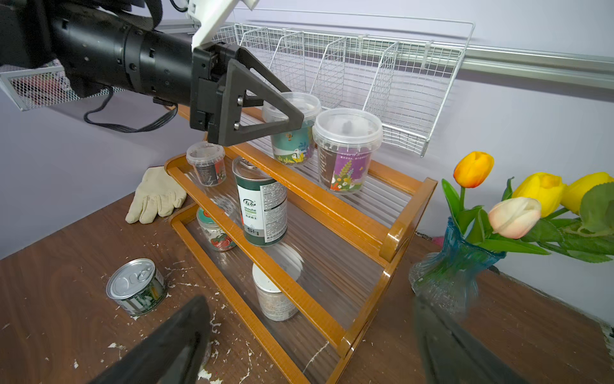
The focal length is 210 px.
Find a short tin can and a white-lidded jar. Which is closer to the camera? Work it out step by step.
Short tin can: at (135, 285), depth ≈ 38.7 cm
White-lidded jar: at (348, 132), depth ≈ 19.9 cm
Depths: 19.9 < 38.7
Answer: white-lidded jar
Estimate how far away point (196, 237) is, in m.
0.54
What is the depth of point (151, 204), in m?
0.60
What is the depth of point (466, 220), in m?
0.30
